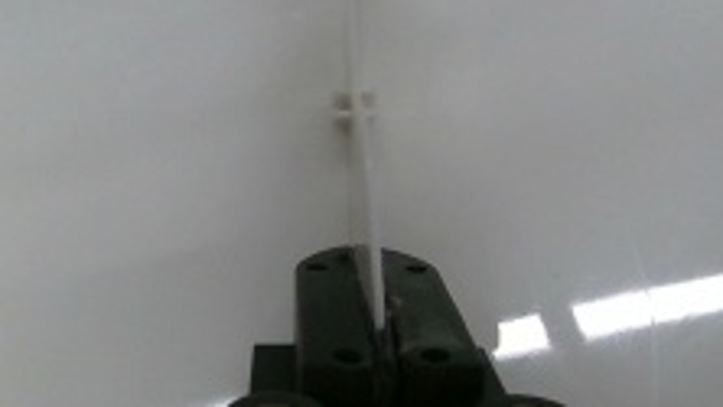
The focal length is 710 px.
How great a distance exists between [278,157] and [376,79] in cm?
3.0

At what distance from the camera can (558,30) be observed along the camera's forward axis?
0.174 meters

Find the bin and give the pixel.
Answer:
(17, 210)

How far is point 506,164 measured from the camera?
175 millimetres

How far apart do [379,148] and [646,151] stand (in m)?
0.062

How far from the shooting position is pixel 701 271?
17.5cm

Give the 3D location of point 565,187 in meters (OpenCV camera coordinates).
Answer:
(0.048, -0.003, 0.175)

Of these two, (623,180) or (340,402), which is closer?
(340,402)

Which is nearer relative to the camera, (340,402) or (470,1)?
(340,402)

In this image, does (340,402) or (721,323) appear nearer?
(340,402)

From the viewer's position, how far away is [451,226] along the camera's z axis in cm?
17.6

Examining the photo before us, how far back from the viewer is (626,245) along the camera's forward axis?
0.574 ft

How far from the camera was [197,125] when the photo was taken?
6.93 inches

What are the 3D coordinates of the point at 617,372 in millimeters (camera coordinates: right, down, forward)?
(62, 42, 176)

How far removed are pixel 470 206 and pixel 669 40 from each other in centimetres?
5.8

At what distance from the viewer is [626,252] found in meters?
0.175

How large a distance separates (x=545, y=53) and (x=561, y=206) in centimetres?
3.6

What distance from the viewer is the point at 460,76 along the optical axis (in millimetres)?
175
